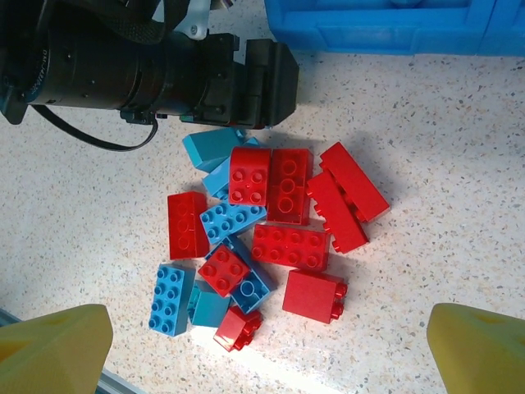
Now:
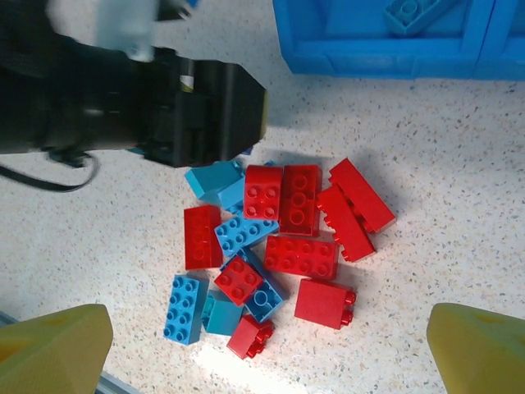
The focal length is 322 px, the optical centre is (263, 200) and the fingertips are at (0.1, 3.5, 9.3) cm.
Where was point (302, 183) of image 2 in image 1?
[291, 168]
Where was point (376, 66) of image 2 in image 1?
[373, 40]
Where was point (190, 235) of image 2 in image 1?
[174, 223]
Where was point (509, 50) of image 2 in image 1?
[520, 22]
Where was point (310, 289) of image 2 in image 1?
[299, 281]
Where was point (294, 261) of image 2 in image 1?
[282, 251]
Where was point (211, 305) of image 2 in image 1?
[196, 296]
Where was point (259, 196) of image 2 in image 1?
[245, 180]
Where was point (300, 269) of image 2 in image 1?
[289, 260]
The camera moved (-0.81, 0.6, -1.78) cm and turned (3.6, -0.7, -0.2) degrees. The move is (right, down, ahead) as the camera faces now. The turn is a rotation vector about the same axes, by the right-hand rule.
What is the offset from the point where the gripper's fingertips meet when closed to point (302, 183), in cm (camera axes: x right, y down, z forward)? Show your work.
In image 1: (291, 168)
Lens distortion: small
With the camera's turn undone = (291, 168) rotated by (-3.6, 0.7, 0.2) degrees = (295, 188)
Disparity in x = 295 - 302 = -7 px, too small to triangulate
Depth ≈ 29.3 cm
Right of the camera = (x - centre x) × depth / focal length = (302 - 263) × 29.3 / 322 = 3.5 cm
Down from the camera = (y - centre y) × depth / focal length = (183 - 200) × 29.3 / 322 = -1.5 cm
Offset = (right, down, depth) - fingertips = (3.5, -1.5, 29.3) - (0.1, 3.5, 9.3) = (3.4, -5.0, 20.0) cm
Between the fingers? no
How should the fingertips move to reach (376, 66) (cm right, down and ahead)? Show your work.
In image 1: (373, 40)
Lens distortion: small
With the camera's turn undone = (373, 40) rotated by (-3.6, 0.7, 0.2) degrees = (375, 64)
Disparity in y = 64 - 66 = -2 px, too small to triangulate
Depth ≈ 26.7 cm
Right of the camera ≈ 9.5 cm
Down from the camera ≈ -11.2 cm
Offset = (right, down, depth) - fingertips = (9.5, -11.2, 26.7) - (0.1, 3.5, 9.3) = (9.4, -14.7, 17.4) cm
Between the fingers? no
